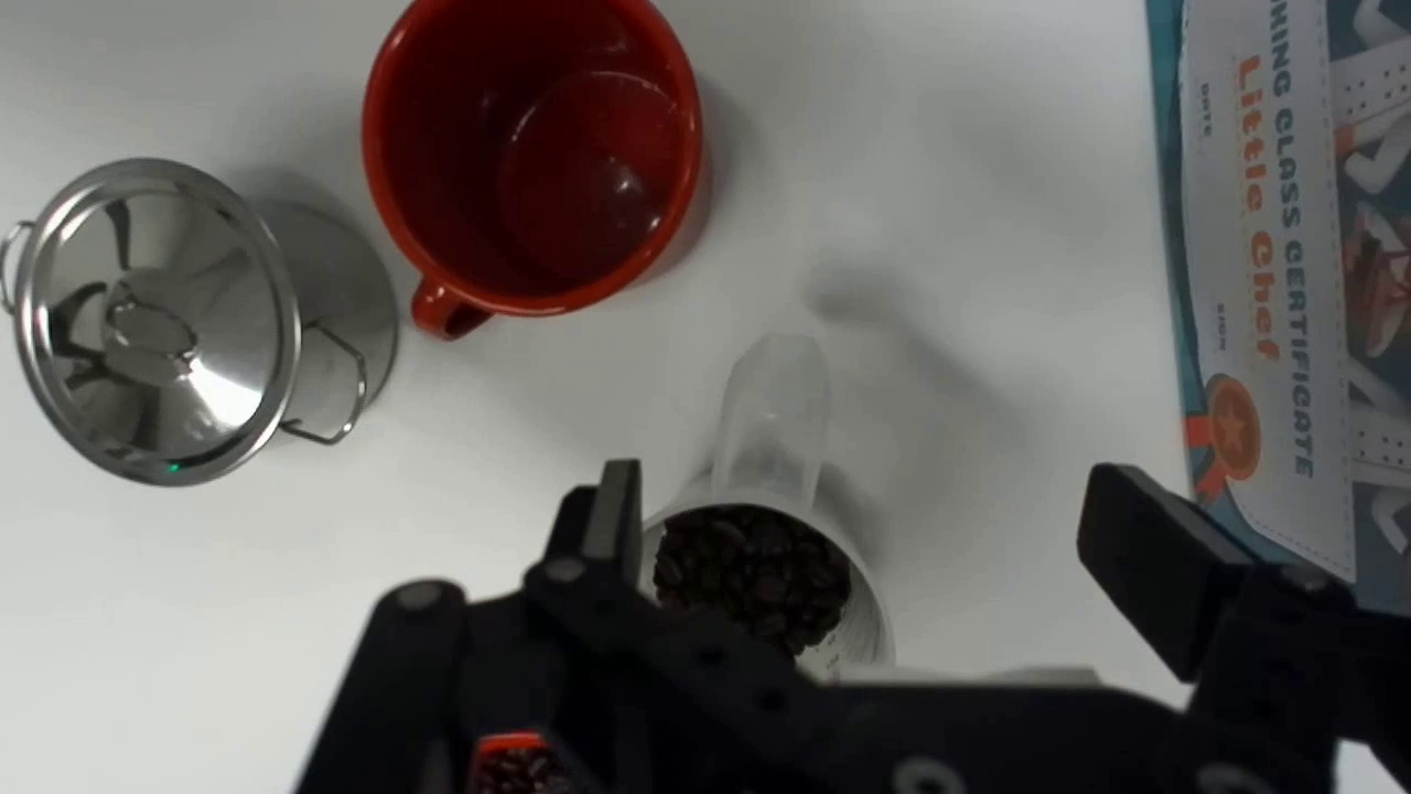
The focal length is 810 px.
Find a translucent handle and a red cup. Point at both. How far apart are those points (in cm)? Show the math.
Translucent handle: at (772, 437), depth ≈ 29.8 cm
Red cup: at (536, 152), depth ≈ 29.4 cm
Difference in the image plane ≈ 13.5 cm
Depth difference = 29.8 - 29.4 = 0.4 cm
Straight-line distance = √(difference in the image plane² + depth difference²) = √(13.5² + 0.4²) = 13.5 cm
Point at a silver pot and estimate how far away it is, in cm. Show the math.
Position in the image: (203, 304)
Edge pixels: (156, 160), (243, 461)
Size in the image = √((243 - 156)² + (461 - 160)²) = 313 px
Physical size ≈ 9.4 cm
Distance = focal length × physical size / size in the image = 810 × 9.4 / 313 = 24.3 cm
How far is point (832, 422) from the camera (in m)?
0.296
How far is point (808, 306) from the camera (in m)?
0.291
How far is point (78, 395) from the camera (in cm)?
25.8
